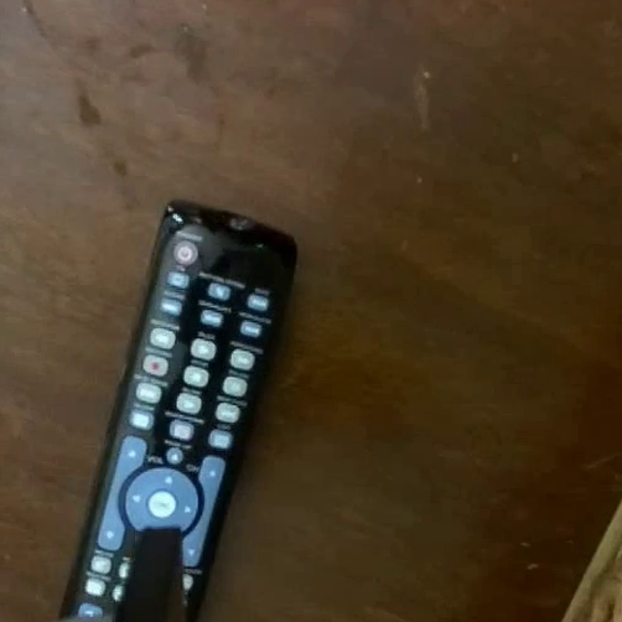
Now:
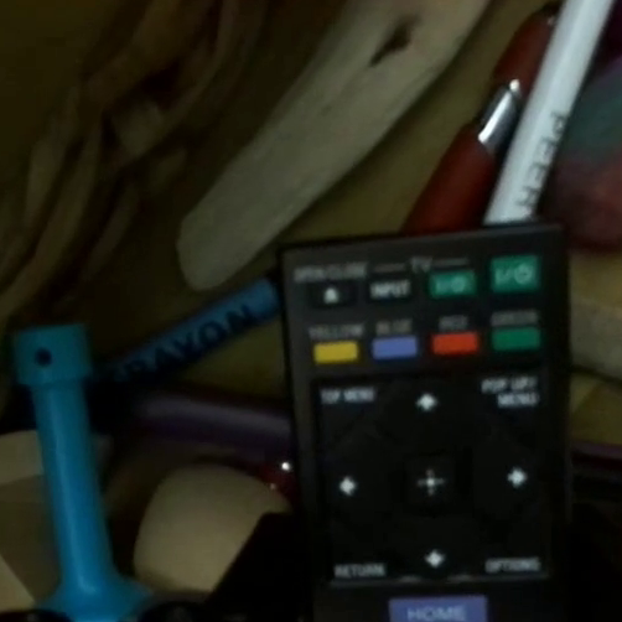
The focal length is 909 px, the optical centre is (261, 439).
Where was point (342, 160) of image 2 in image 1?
out of view
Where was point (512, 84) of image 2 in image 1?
out of view
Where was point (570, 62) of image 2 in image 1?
out of view
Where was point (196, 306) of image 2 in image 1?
out of view
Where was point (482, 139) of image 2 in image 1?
out of view
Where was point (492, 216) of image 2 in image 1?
out of view
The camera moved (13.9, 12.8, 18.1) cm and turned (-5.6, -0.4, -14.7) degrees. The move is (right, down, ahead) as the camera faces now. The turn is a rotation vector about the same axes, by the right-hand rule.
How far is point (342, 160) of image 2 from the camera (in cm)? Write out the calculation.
In image 1: out of view, so can't triangulate
Depth ≈ 17.1 cm
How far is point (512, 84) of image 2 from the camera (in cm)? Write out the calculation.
In image 1: out of view, so can't triangulate
Depth ≈ 17.1 cm
